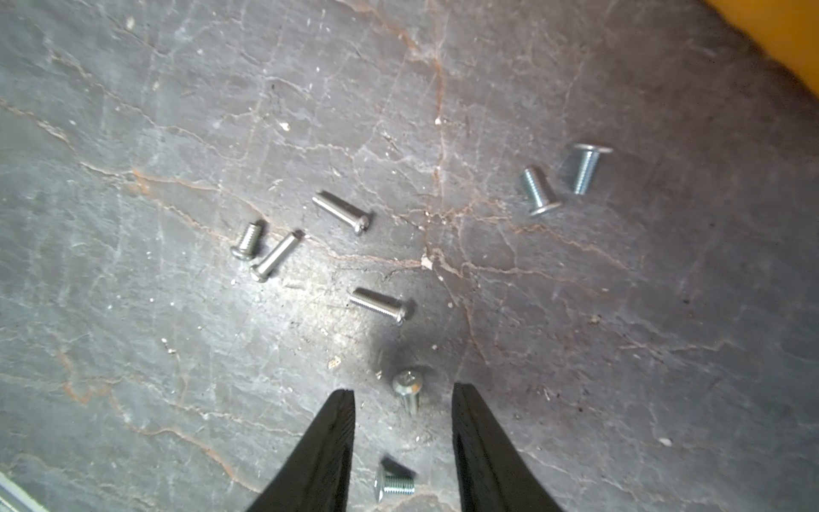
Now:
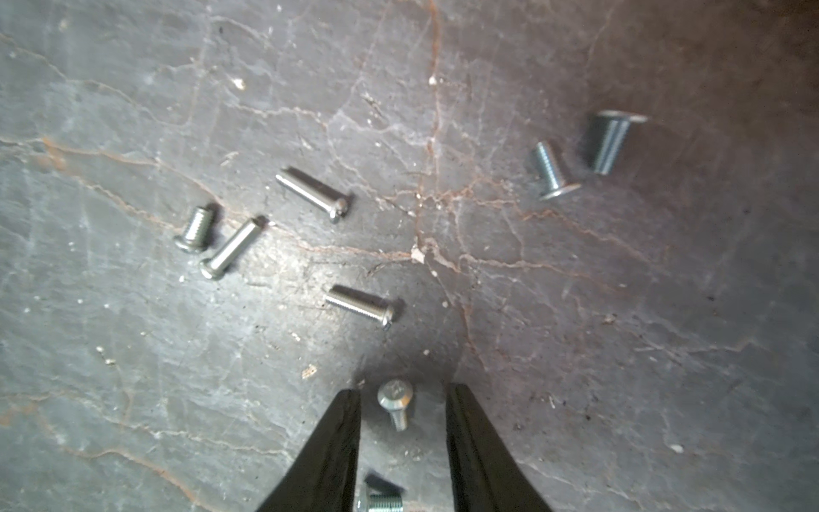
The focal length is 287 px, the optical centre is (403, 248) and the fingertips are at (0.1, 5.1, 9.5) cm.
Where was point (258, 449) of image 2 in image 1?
[289, 432]
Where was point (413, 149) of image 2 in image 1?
[422, 175]
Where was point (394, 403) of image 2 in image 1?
[406, 389]
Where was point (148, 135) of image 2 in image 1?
[213, 167]
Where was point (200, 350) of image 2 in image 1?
[245, 343]
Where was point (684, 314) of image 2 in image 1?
[663, 315]
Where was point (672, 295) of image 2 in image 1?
[651, 298]
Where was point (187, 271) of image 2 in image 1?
[238, 275]
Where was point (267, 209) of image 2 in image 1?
[303, 225]
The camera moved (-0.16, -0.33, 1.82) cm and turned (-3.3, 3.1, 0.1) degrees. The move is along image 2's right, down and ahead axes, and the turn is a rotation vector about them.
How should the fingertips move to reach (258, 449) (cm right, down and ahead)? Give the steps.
Match in image 1: (289, 432)
Lens distortion: small
Without the rotation = (289, 432) rotated by (3.3, -3.1, -0.1) degrees = (275, 414)
Shift in y = 414 - 449 = -35 px
Pixels from centre = 414 - 248 = 166 px
Depth = (focal length * move down - pixels from centre * move ahead) / shift = (287 * (-0.33) - 166 * 1.82) / (-35) = (-94.71 - 302.12) / (-35) = -396.83 / (-35) = 11.3 cm
Right of the camera ~ -5.7 cm
Down from the camera ~ 7.4 cm
From the fingertips = (right, down, depth) - fingertips = (-5.7, 7.4, 11.3) - (0.1, 5.1, 9.5) = (-5.8, 2.3, 1.8) cm
Is that point where the fingertips would close? no
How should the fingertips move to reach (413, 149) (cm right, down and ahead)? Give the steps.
Match in image 1: (422, 175)
Lens distortion: small
Without the rotation = (422, 175) rotated by (3.3, -3.1, -0.1) degrees = (406, 157)
Shift in y = 157 - 149 = 8 px, too small to triangulate
Depth by eye ~ 8.7 cm
Right of the camera ~ 0.3 cm
Down from the camera ~ -2.8 cm
From the fingertips = (right, down, depth) - fingertips = (0.3, -2.8, 8.7) - (0.1, 5.1, 9.5) = (0.2, -7.9, -0.8) cm
Is that point where the fingertips would close? no
